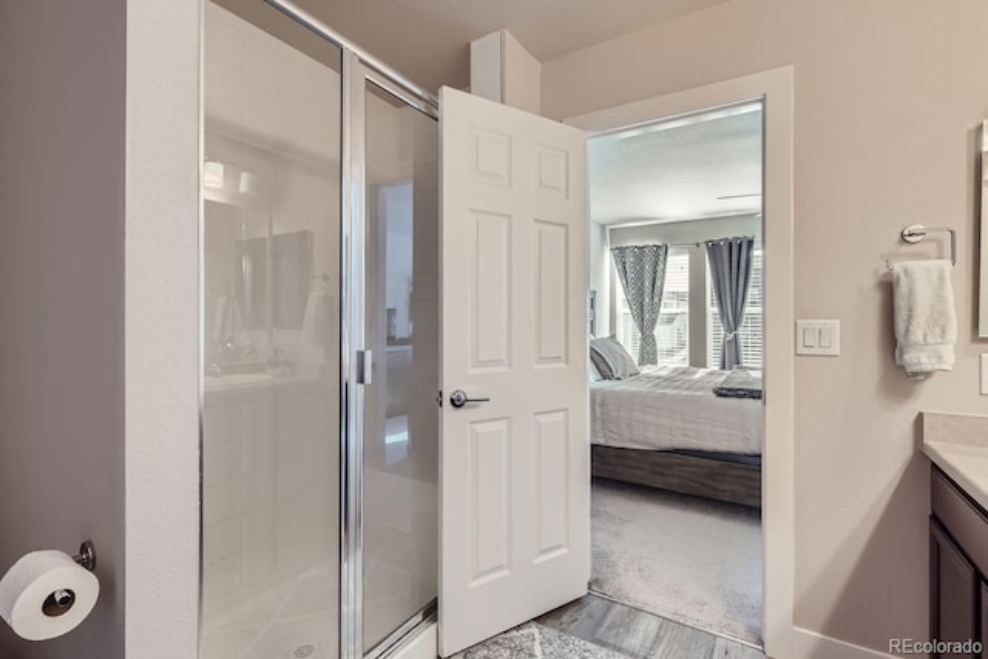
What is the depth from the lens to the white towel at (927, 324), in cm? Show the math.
Opposite edges: (922, 259), (927, 374)
Real span parallel to the image plane ≈ 35.1 cm
Apparent span = √((927 − 922)² + (374 − 259)²) = 115 px
Focal length ≈ 470 px
Depth = focal length × real span ÷ apparent span = 470 × 35.1 ÷ 115 = 143.5 cm
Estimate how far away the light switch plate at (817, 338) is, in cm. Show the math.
Opposite edges: (795, 337), (839, 337)
Real span parallel to the image plane ≈ 15.4 cm
Apparent span = 839 − 795 = 44 px
Depth = focal length × real span ÷ apparent span = 470 × 15.4 ÷ 44 = 164.5 cm
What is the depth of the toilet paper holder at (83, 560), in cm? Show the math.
Opposite edges: (94, 545), (48, 616)
Real span parallel to the image plane ≈ 13.0 cm
Apparent span = √((94 − 48)² + (616 − 545)²) = 85 px
Depth = focal length × real span ÷ apparent span = 470 × 13.0 ÷ 85 = 71.9 cm
